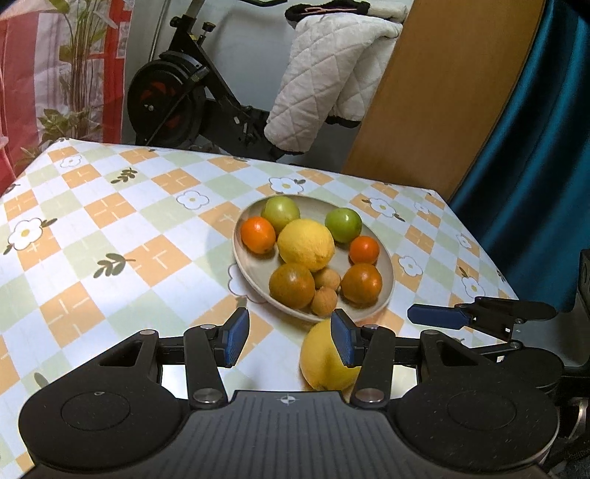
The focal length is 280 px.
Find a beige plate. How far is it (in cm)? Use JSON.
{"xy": [387, 265], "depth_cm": 33.3}
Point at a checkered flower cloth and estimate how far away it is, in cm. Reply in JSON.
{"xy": [111, 236], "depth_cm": 27.1}
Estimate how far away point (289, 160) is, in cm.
138.0
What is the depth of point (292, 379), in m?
0.224
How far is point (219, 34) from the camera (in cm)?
103.9
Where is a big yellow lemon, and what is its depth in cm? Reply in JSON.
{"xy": [306, 244], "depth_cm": 26.9}
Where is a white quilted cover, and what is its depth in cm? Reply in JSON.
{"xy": [332, 81], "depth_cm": 68.1}
